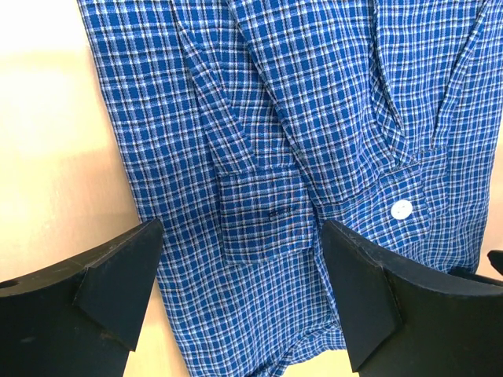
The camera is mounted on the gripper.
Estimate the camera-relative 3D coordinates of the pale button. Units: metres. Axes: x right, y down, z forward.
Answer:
(0.090, 0.009, 0.185)
